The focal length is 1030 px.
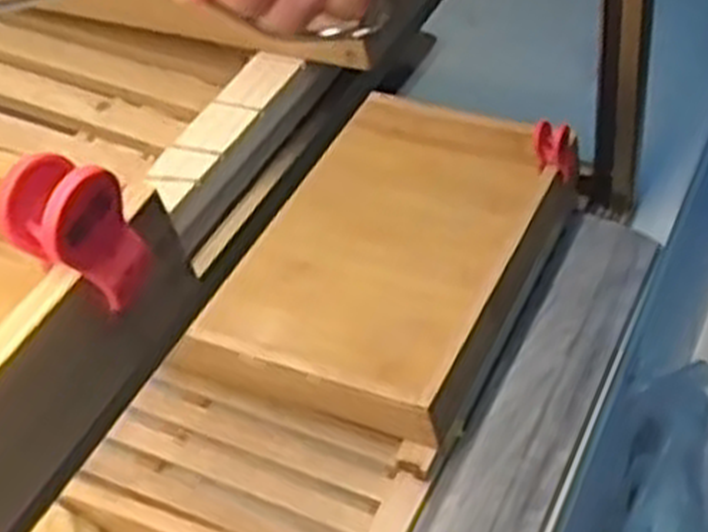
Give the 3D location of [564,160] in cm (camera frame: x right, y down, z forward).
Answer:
(17.8, -8.8, 86.1)

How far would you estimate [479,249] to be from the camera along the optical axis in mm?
868

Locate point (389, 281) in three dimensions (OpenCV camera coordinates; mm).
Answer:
(30, 12, 859)

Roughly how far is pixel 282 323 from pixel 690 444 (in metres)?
0.496

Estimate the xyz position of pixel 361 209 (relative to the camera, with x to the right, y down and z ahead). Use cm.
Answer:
(0.7, -5.0, 92.5)

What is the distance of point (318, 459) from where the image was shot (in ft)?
2.648

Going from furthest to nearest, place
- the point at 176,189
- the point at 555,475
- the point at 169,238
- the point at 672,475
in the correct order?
the point at 672,475 > the point at 555,475 > the point at 176,189 > the point at 169,238

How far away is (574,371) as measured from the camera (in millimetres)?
829

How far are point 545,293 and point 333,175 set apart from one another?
0.226m

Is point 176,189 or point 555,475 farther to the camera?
point 555,475

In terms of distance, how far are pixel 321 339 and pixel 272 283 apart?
82 millimetres

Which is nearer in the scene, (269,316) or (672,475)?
(269,316)

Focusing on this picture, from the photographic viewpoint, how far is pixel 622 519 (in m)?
1.082

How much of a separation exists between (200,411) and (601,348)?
320 millimetres

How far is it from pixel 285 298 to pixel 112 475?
17.9 centimetres

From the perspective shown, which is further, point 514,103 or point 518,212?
point 514,103

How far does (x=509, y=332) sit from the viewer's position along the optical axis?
0.837 meters

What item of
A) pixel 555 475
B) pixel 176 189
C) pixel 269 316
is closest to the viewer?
pixel 176 189

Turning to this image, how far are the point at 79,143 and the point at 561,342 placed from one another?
446mm

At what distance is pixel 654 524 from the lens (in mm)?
1075

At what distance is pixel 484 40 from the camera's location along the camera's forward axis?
1.062 m

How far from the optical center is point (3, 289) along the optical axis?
0.416 meters

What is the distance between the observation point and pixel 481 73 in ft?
3.555
